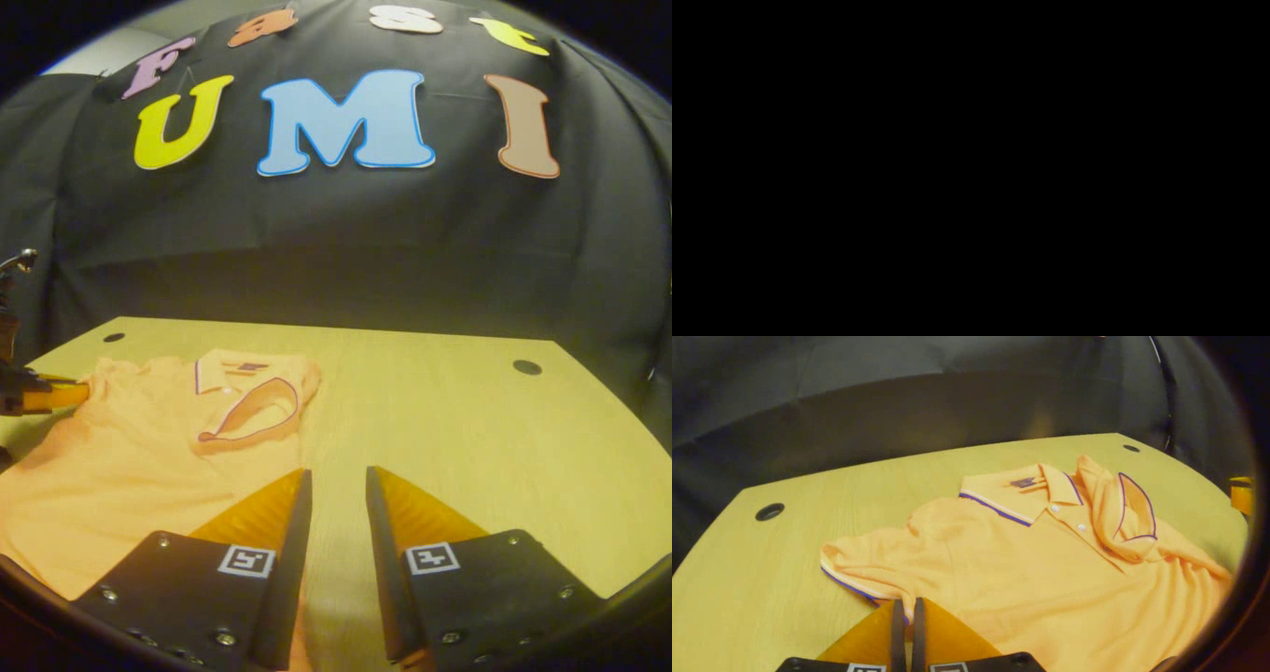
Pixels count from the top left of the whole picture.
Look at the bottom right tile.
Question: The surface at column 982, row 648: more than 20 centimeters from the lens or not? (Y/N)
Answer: N

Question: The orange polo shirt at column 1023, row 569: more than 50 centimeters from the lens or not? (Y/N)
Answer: N

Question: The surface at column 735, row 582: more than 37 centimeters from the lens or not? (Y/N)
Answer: N

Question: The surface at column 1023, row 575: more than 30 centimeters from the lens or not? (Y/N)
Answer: N

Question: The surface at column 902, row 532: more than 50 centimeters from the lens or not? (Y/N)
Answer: N

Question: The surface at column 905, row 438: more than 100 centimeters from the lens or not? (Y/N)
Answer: N

